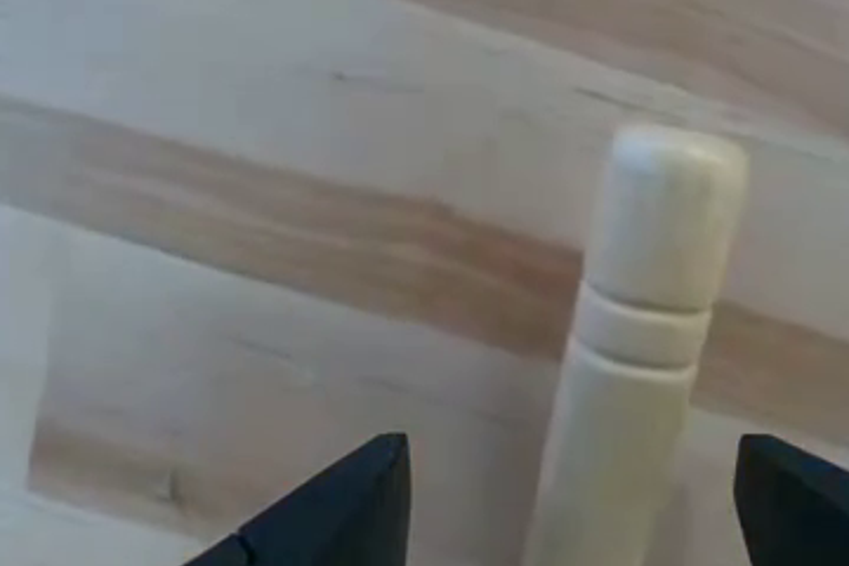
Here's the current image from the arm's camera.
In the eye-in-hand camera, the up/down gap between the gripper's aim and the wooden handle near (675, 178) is 0.04m up.
